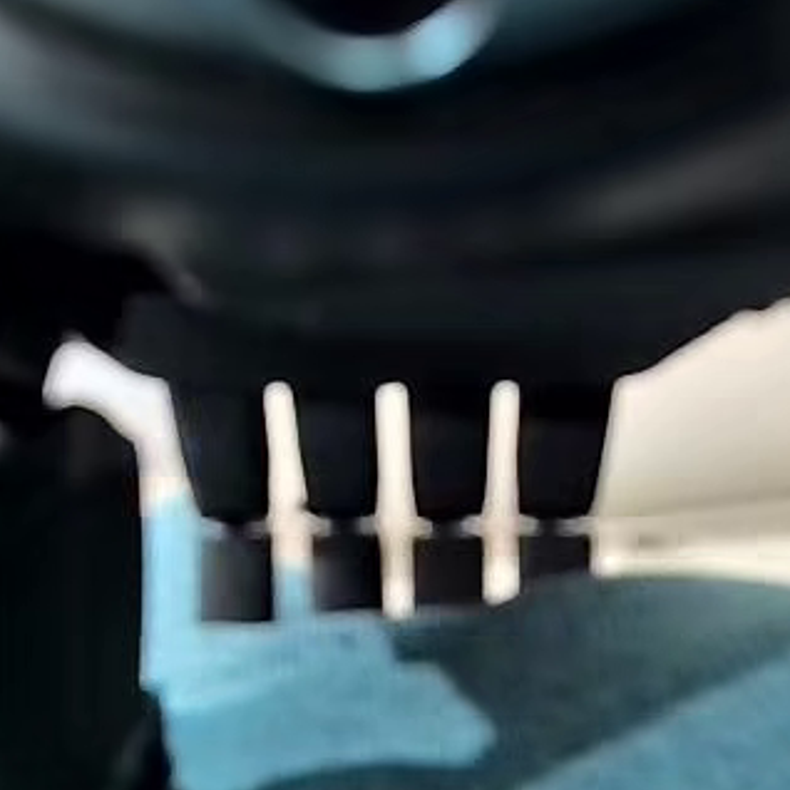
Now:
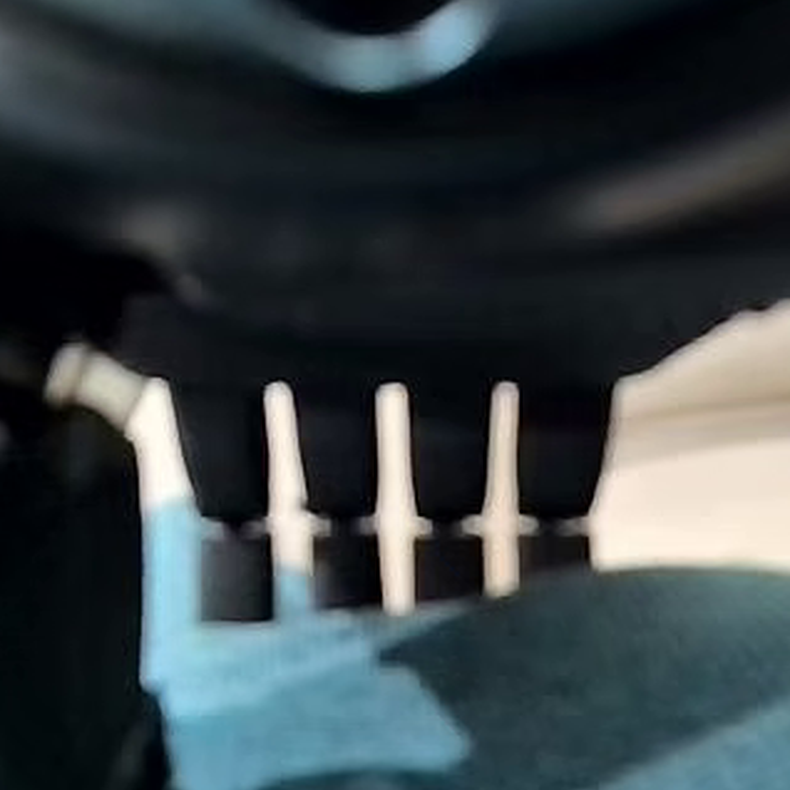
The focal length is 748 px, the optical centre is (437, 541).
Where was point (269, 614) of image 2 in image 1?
on the gripper
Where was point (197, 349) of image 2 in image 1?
on the gripper
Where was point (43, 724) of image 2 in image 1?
on the gripper
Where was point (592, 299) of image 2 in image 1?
on the gripper
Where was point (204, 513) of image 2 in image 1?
on the gripper
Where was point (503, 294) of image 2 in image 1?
on the gripper
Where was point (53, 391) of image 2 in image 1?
on the gripper
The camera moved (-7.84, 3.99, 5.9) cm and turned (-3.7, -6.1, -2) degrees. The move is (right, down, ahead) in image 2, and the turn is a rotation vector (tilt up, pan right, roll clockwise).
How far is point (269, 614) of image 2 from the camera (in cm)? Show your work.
Match in image 1: it moves with the camera, so can't triangulate
Estimated depth: about 12.0 cm
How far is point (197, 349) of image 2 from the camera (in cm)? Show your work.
Match in image 1: it moves with the camera, so can't triangulate
Estimated depth: about 7.9 cm
